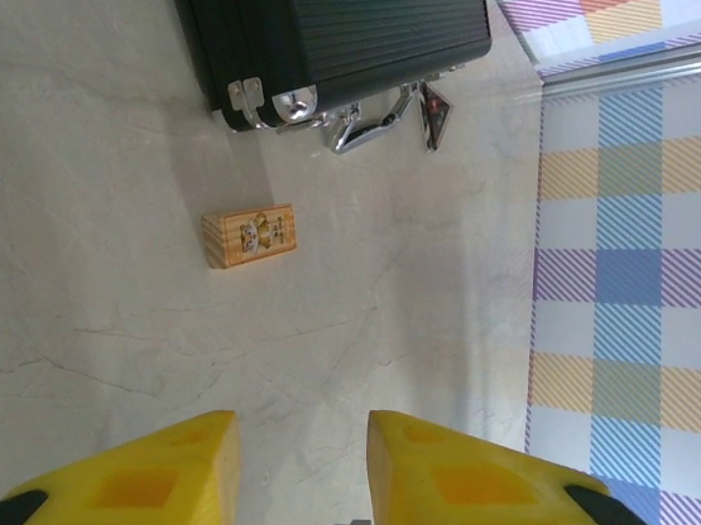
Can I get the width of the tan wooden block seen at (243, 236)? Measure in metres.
I'd estimate 0.027 metres.
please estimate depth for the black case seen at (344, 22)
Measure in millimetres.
253 millimetres.
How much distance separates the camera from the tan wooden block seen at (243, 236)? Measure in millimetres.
Close to 270 millimetres.
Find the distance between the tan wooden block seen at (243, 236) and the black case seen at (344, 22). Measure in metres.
Just about 0.123 metres.
